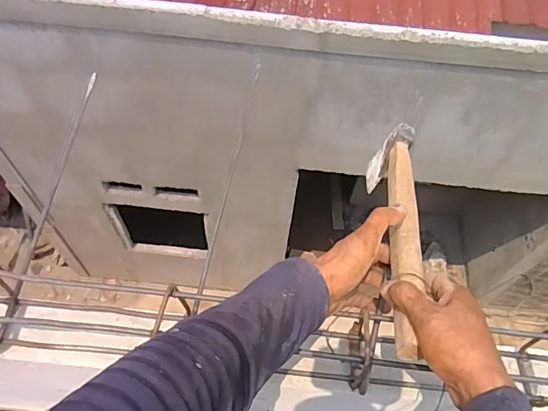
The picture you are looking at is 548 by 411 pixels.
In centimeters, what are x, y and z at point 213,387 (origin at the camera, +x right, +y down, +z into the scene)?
(-4.2, 12.6, 31.3)

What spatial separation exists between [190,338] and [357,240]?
19.8cm

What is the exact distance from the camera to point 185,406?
0.291m

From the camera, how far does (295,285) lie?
40.4cm

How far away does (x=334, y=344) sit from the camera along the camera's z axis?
0.555m

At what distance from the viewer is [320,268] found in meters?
0.441

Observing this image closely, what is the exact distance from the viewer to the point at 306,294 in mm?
407

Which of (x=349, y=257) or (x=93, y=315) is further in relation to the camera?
(x=93, y=315)

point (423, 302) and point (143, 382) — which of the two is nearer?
point (143, 382)

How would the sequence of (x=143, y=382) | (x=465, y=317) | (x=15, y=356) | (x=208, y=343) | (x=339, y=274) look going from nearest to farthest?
(x=143, y=382) → (x=208, y=343) → (x=465, y=317) → (x=339, y=274) → (x=15, y=356)

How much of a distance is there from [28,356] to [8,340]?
0.031 m

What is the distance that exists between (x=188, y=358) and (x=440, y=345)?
0.691ft

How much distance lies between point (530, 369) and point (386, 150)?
32.6cm

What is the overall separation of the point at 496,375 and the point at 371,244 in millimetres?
153

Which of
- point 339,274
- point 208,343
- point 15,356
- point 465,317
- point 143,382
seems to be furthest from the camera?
point 15,356

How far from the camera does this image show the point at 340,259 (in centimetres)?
44.4

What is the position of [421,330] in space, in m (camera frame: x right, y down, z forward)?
(0.129, 0.110, 0.394)

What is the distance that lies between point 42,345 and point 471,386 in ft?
1.528

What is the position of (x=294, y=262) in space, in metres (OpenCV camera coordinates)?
(0.019, 0.054, 0.428)

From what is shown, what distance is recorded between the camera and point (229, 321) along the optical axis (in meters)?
0.352

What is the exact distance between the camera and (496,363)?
36.4cm

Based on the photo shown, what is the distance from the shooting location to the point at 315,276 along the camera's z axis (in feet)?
1.400

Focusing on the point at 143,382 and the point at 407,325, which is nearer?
the point at 143,382
